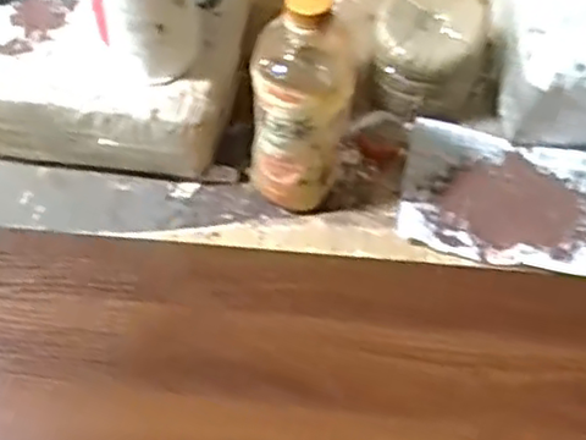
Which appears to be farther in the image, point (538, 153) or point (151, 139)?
point (538, 153)

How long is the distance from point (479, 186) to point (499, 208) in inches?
1.08

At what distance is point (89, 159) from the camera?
0.660 m

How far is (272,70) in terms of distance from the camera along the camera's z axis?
56.3 centimetres

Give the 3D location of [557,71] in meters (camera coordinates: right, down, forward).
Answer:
(0.211, -0.117, 0.661)

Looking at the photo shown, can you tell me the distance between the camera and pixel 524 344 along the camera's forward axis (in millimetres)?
547

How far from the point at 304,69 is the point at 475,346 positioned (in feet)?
0.744

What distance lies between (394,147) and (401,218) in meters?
0.081

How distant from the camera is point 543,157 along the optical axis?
74.1cm

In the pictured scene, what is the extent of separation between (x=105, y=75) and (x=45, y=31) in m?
0.070

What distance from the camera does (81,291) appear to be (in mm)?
565

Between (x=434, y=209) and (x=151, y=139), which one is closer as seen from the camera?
(x=151, y=139)

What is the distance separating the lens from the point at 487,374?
0.531m

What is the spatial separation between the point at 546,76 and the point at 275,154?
0.768ft

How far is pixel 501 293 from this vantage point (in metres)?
0.565

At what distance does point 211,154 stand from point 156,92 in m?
0.097

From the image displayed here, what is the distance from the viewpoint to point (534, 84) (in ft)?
2.190

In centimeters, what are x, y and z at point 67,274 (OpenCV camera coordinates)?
(-17.2, 4.1, 56.9)

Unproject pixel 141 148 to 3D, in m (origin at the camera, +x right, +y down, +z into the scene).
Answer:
(-0.126, -0.058, 0.631)

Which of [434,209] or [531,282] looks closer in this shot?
[531,282]

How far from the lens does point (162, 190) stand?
69.2 centimetres
